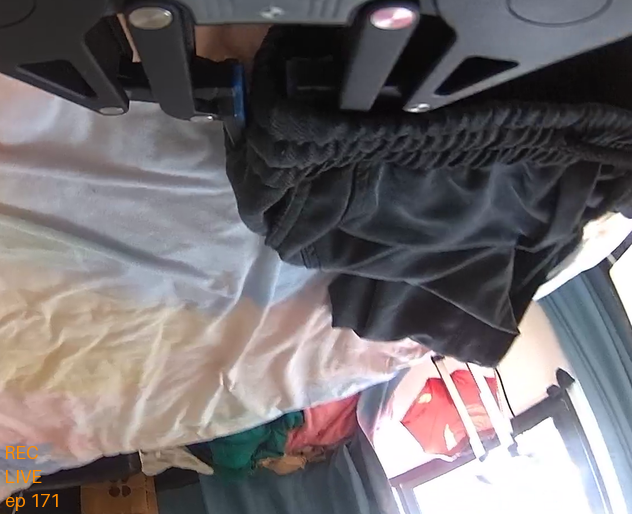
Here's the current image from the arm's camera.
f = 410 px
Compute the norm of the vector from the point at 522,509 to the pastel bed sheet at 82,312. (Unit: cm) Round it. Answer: Approximately 203 centimetres.
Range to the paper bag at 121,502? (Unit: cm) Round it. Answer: Approximately 130 centimetres.
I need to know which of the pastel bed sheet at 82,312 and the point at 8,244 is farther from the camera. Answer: The pastel bed sheet at 82,312.
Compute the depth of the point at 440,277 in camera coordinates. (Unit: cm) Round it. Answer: Approximately 33 centimetres.
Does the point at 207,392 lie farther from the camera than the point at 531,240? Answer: Yes.
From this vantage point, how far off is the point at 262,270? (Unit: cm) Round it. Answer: Approximately 35 centimetres.
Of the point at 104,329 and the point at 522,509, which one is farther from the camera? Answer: The point at 522,509.
